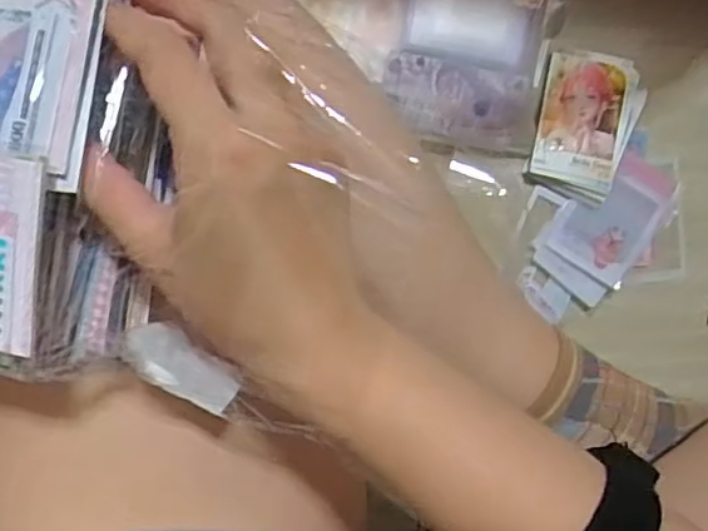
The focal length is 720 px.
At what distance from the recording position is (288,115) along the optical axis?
247mm

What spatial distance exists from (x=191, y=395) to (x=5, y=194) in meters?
0.098

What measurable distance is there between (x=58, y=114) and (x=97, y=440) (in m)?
0.145

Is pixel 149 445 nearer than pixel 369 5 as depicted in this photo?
Yes

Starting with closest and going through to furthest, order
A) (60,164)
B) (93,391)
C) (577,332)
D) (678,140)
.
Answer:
(60,164)
(93,391)
(678,140)
(577,332)

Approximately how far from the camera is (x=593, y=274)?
1.560 ft

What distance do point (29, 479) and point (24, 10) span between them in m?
0.198

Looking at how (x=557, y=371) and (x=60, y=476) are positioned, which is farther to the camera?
(x=557, y=371)

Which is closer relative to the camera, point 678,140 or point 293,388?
point 293,388

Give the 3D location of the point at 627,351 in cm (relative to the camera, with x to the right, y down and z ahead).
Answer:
(19.8, 6.2, 50.8)

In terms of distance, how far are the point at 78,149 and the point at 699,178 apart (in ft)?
1.363

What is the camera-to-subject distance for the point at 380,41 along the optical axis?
1.408ft

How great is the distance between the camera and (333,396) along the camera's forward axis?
24.6cm

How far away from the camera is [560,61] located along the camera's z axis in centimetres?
46.4

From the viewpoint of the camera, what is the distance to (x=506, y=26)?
0.437 m

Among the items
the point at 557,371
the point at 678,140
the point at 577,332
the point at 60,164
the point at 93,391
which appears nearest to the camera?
the point at 60,164

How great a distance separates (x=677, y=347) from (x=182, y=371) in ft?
1.191

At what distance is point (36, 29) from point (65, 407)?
0.155 meters

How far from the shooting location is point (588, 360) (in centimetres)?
44.4

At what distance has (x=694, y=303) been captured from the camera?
49.9 centimetres

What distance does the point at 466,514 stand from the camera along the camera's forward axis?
0.777 feet

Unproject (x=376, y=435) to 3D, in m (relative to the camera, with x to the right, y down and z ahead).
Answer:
(0.008, 0.058, 0.244)

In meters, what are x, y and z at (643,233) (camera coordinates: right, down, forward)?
(0.196, -0.022, 0.474)
